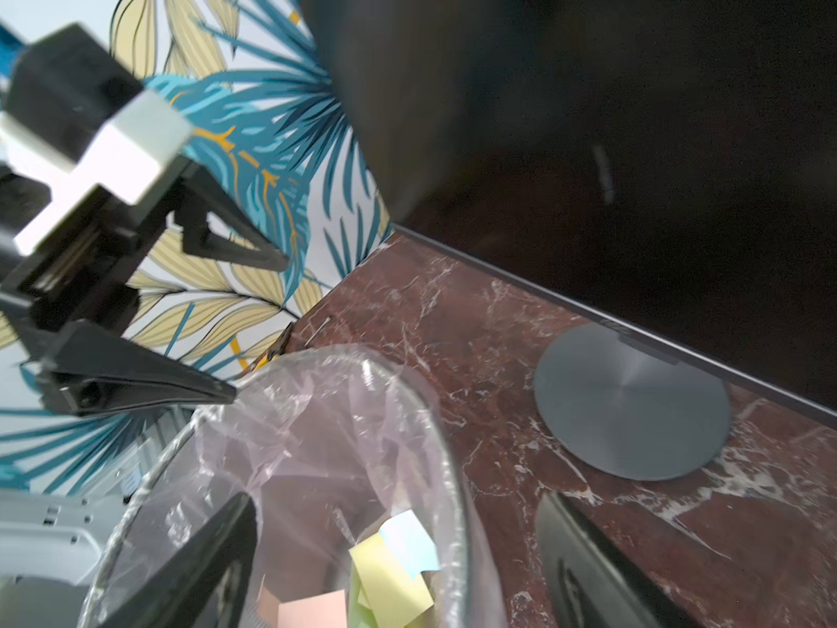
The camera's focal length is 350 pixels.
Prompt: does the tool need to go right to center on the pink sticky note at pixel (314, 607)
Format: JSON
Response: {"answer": false}

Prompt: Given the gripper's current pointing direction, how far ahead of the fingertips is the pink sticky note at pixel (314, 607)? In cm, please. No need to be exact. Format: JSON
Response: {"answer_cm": 9}

